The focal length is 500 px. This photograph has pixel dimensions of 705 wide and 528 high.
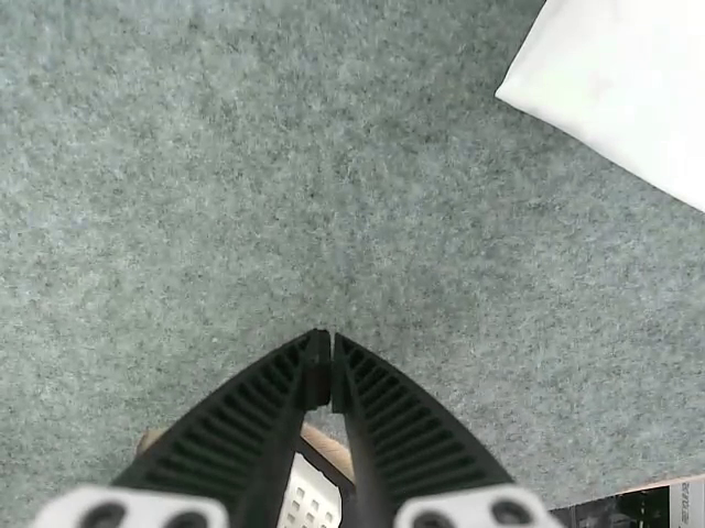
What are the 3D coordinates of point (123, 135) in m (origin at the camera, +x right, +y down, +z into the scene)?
(-0.102, -0.055, 0.213)

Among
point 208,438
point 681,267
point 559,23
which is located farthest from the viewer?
point 681,267

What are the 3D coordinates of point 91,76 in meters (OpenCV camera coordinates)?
(-0.112, -0.078, 0.205)

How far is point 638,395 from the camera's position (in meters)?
0.260

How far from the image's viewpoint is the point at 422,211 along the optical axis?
22.6cm

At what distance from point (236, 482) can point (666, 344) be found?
0.243 m

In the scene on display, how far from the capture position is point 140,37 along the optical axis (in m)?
0.201

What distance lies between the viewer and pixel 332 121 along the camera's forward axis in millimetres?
213

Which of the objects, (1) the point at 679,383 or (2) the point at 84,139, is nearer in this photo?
(2) the point at 84,139

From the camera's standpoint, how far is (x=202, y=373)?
0.250 meters

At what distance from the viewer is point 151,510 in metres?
0.070

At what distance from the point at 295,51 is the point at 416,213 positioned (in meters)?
0.086

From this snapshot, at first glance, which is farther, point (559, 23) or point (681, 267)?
point (681, 267)

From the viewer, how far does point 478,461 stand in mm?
87

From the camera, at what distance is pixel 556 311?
0.244 m

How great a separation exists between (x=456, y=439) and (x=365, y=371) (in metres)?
0.033

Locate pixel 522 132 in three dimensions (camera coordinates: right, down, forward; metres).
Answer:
(0.070, -0.058, 0.216)

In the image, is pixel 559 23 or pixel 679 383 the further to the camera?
pixel 679 383

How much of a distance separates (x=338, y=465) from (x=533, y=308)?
13.6cm

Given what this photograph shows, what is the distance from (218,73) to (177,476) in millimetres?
171

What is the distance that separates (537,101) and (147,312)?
199 millimetres

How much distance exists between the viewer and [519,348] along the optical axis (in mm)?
249

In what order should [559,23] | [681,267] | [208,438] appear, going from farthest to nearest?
[681,267]
[559,23]
[208,438]
